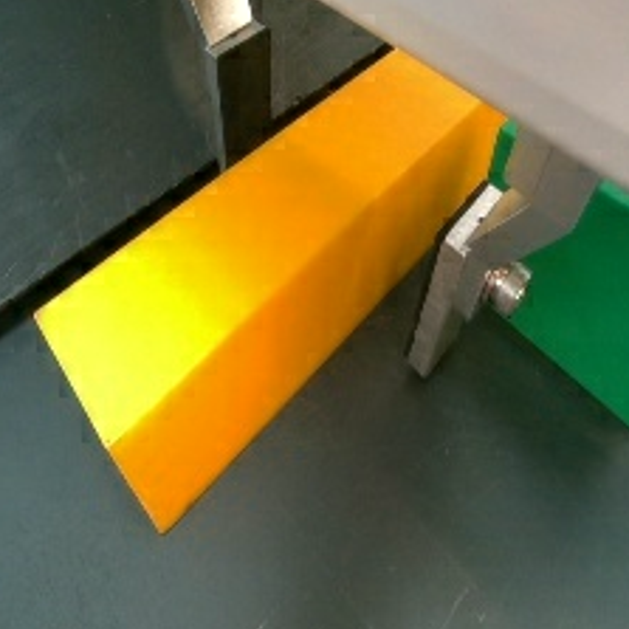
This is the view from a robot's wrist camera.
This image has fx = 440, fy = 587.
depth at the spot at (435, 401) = 0.130 m
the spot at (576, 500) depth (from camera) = 0.115 m
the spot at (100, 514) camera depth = 0.114 m
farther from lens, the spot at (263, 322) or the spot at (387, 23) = the spot at (263, 322)
